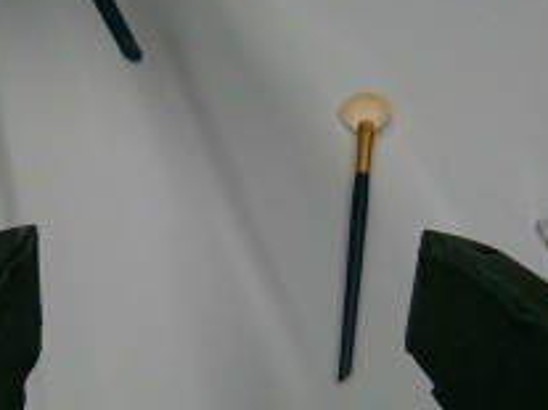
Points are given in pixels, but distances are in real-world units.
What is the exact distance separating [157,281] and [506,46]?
26.1 cm

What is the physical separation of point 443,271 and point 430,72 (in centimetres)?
28.7

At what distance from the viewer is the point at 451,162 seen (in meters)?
0.329

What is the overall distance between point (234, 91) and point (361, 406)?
0.598 ft

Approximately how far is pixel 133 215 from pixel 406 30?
210 mm

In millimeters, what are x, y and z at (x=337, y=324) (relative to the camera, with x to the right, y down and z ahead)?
(28, 55, 272)

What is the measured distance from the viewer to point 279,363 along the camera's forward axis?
258mm

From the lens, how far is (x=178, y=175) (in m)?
0.301

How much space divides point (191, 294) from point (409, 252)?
10.9 cm

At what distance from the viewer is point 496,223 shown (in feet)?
1.027

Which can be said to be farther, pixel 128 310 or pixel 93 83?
pixel 93 83

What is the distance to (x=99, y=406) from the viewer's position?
9.30 inches

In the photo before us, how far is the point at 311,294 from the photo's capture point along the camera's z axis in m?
0.277

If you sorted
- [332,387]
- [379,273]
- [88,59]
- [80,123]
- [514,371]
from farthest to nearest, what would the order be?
[88,59], [80,123], [379,273], [332,387], [514,371]

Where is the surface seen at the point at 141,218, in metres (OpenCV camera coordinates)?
(-0.067, 0.007, 0.285)

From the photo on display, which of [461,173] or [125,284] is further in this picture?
[461,173]

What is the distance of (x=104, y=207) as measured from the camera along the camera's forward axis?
0.285 meters

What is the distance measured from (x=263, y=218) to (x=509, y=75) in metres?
0.180

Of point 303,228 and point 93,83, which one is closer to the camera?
point 303,228

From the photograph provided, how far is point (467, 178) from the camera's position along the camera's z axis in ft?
1.068

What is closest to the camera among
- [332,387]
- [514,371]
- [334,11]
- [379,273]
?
[514,371]

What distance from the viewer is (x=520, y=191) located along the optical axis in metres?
0.326

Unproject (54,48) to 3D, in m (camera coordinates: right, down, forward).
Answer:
(-0.133, -0.095, 0.335)
